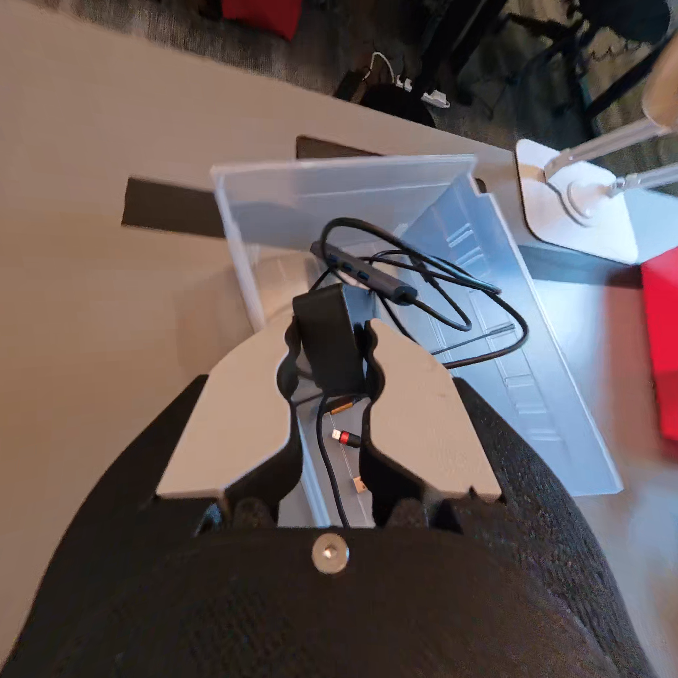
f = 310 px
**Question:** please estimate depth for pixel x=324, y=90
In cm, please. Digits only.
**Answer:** 132.5

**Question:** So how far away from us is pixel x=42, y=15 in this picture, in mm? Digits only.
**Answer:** 265

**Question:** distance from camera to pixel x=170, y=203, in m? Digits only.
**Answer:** 0.266

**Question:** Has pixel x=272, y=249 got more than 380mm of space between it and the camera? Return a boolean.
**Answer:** false

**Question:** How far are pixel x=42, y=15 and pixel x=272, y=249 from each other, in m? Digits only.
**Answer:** 0.279

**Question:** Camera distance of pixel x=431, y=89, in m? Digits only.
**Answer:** 1.492

